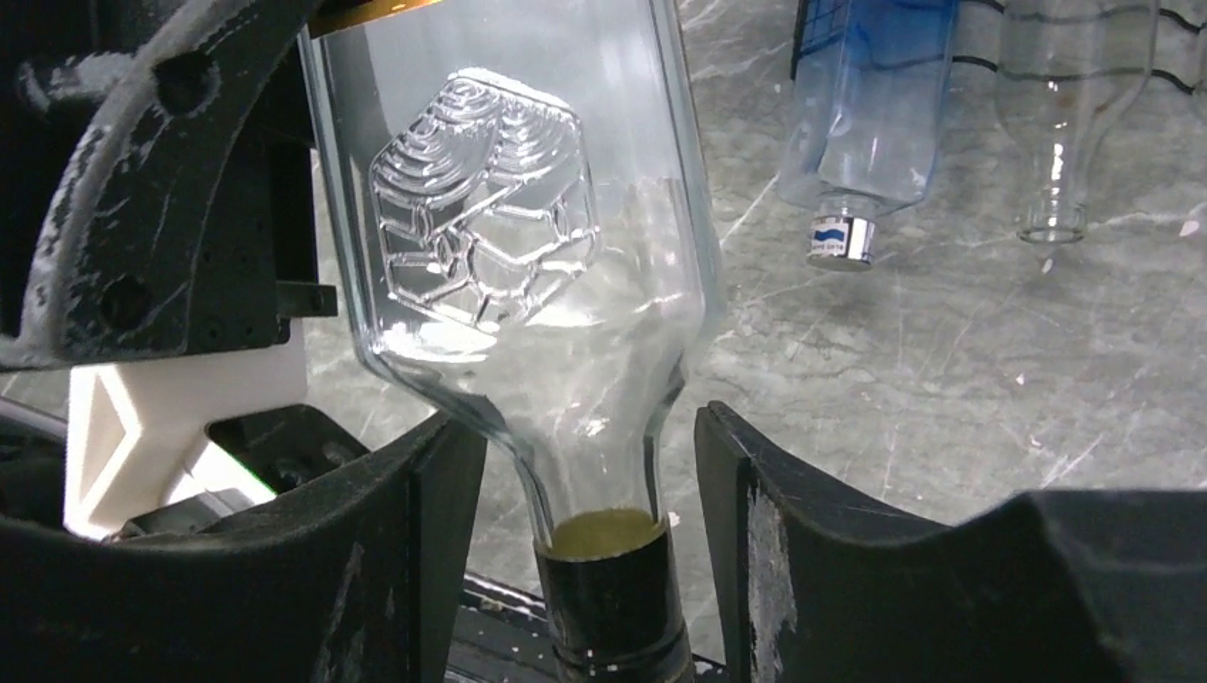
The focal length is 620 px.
Input: Considering the gripper fingers open to 0.7 inches, is the cap at (840, 252) too wide to fit between them?
Output: yes
Input: The direction from the blue bottle to the cap at (840, 252) in the image: down or up?
Output: down
Input: Toward which side of the image, left or right, must the cap at (840, 252) move to be horizontally centred?
Output: left
